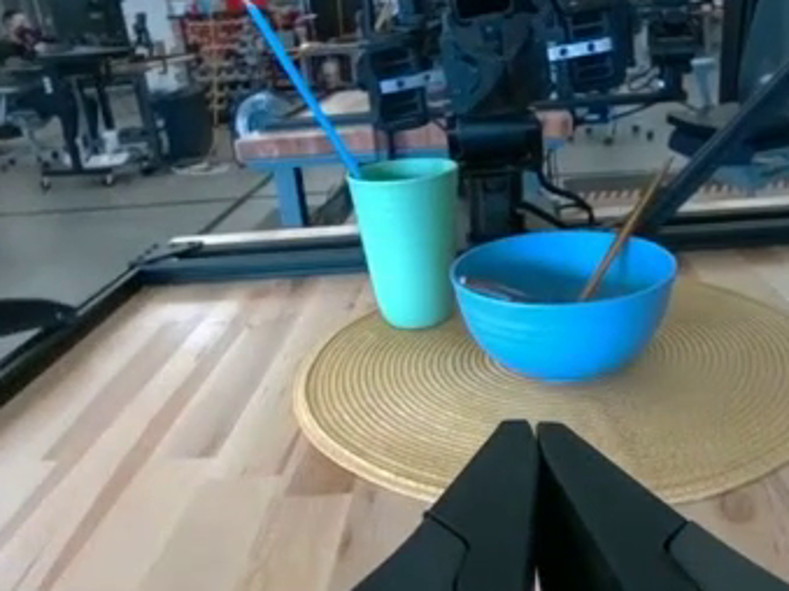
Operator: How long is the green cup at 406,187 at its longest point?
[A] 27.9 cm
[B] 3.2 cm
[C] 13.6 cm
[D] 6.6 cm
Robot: C
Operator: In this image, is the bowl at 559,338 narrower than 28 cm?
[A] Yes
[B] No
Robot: A
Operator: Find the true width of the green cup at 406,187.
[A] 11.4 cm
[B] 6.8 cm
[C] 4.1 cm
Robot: B
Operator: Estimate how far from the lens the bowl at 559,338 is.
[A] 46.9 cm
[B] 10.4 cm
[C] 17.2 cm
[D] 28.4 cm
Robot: A
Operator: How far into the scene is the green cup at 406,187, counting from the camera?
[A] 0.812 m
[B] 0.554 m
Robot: B
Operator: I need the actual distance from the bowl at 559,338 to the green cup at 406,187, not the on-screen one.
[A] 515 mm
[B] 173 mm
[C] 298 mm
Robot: B
